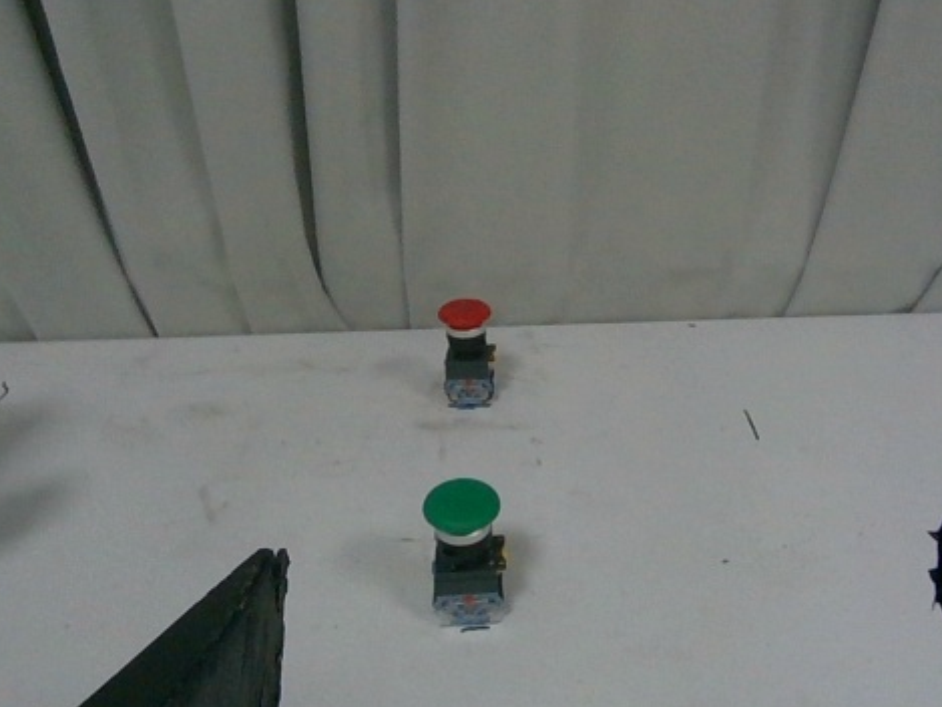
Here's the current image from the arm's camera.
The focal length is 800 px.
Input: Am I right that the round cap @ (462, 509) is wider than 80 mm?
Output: nope
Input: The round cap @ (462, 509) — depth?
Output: Somewhere near 392 mm.
